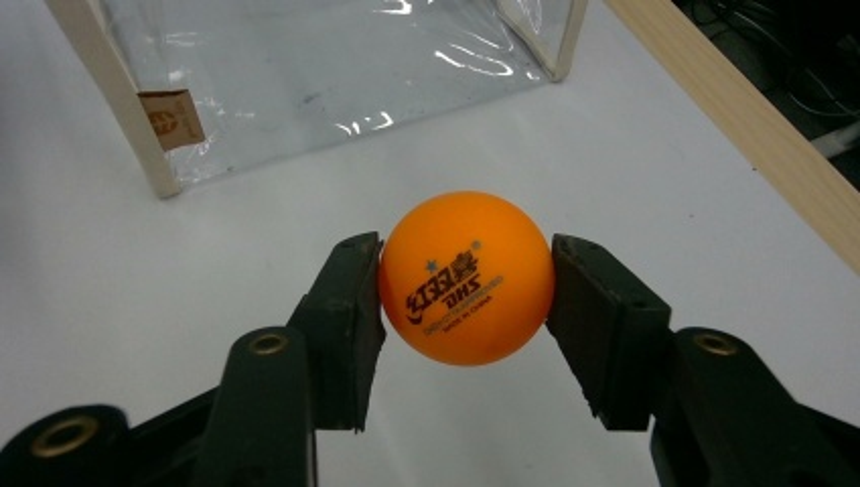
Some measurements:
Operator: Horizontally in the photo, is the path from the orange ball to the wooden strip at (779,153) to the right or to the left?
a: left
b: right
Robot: b
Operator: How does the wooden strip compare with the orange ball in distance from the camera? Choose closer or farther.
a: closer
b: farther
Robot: b
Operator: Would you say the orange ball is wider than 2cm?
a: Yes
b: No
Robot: a
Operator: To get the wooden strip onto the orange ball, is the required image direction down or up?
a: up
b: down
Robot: b
